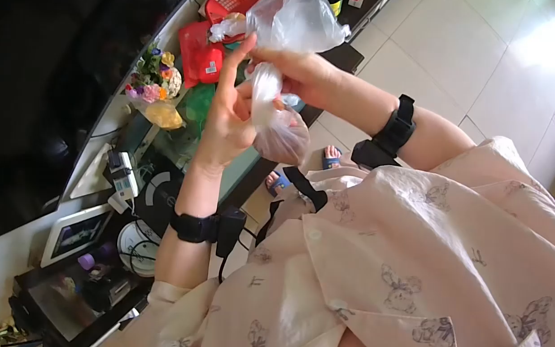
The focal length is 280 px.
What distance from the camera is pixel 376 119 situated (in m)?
0.329

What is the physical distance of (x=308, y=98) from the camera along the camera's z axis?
37.1 centimetres

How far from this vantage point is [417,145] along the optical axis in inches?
12.39

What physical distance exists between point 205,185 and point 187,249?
0.088 meters

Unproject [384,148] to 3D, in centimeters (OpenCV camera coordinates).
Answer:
(14.0, -3.1, 34.2)

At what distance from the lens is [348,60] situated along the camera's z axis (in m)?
0.970

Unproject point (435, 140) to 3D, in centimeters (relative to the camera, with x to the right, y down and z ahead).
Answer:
(19.1, -3.6, 29.2)

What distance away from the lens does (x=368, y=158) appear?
13.36 inches

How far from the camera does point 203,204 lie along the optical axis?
0.342 meters

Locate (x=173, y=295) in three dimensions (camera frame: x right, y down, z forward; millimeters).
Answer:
(-132, 160, 313)

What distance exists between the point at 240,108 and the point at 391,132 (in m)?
0.192

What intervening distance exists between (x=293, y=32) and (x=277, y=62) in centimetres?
4.5

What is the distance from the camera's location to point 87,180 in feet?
3.092

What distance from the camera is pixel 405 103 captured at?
1.070 ft

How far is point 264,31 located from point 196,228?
278mm

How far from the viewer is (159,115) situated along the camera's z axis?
0.818 m
